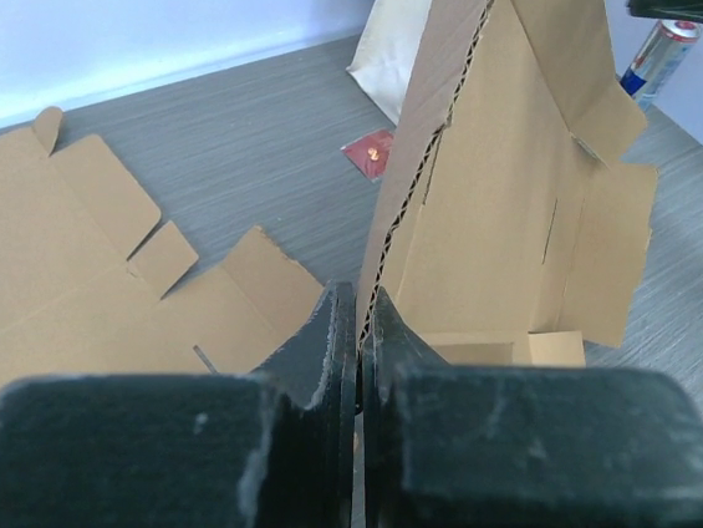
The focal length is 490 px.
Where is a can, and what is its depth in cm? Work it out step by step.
Location: (672, 36)
Endpoints: (643, 46), (675, 70)
Size in pixels = √((675 - 643)² + (70 - 46)²) = 40 px
Physical size ≈ 5.1 cm
Depth = focal length · physical size / size in pixels = 490 · 5.1 / 40 = 62.5 cm
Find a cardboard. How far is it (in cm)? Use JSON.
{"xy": [72, 275], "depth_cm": 47.2}
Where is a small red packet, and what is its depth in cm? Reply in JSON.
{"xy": [368, 152], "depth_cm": 60.5}
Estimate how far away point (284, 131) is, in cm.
61.4
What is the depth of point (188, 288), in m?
0.479
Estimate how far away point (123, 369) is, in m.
0.430
